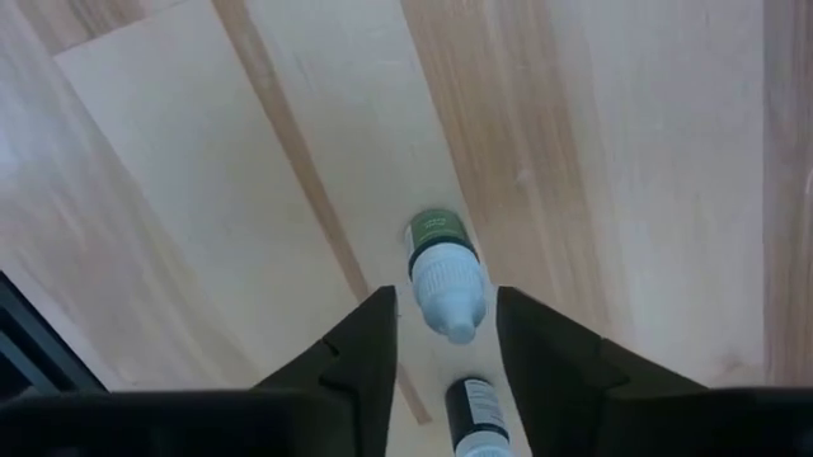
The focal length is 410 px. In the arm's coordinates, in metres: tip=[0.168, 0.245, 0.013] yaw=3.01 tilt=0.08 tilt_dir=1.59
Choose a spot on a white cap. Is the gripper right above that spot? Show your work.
White cap: pixel (447, 272)
Going straight down, the gripper lands at: (447, 300)
Error right in the image: about -0.001 m
Error up in the image: about 0.009 m
Image right, in the arm's axes = (cos(yaw), sin(yaw)) = (cos(3.01), sin(3.01)) = (-0.991, 0.131)
Image up, in the arm's axes = (-sin(yaw), cos(yaw)) = (-0.131, -0.991)
Move = error right * image right + error up * image up = -0.001 * (-0.991, 0.131) + 0.009 * (-0.131, -0.991) = (0.000, -0.009) m
Target = tip + move = (0.168, 0.245) + (0.000, -0.009) = (0.168, 0.236) m
Length of the move = sqrt(0.000^2 + (-0.009)^2) = 0.009 m
Lined up (within 0.02 m)? 0.009 < 0.02, so yes
